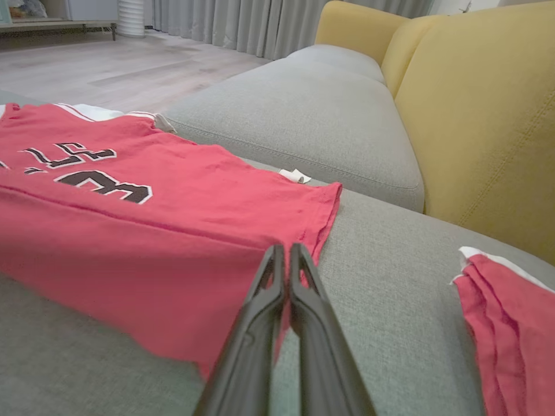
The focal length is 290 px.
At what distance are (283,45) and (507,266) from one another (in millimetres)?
3629

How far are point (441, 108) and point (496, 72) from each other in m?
0.194

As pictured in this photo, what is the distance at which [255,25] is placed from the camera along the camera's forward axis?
10.767 feet

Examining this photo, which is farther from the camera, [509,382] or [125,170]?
[125,170]

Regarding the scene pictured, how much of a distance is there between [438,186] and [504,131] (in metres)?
0.147

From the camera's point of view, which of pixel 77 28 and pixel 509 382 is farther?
pixel 77 28

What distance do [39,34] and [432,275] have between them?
10.619ft

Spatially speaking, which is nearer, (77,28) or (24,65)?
(24,65)

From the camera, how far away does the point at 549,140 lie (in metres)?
0.366

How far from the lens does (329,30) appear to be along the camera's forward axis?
2.396 m

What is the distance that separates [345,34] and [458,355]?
8.776 ft

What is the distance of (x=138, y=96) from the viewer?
159.7 cm

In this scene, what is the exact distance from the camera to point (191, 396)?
13.4cm

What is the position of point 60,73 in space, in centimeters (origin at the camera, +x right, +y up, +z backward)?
(-123.4, 77.0, -167.3)

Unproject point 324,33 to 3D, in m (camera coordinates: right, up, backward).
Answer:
(0.386, 1.426, -2.422)

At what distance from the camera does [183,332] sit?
13.4 cm

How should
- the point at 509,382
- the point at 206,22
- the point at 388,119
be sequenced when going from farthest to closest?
the point at 206,22, the point at 388,119, the point at 509,382

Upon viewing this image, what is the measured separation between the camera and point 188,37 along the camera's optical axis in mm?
3514

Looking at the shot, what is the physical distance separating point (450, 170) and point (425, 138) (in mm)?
216

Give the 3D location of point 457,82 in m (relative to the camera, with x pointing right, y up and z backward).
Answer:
(0.400, 0.280, -0.640)

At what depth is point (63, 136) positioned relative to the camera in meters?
0.309

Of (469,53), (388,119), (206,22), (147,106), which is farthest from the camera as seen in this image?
(206,22)

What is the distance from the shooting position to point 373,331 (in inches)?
7.22
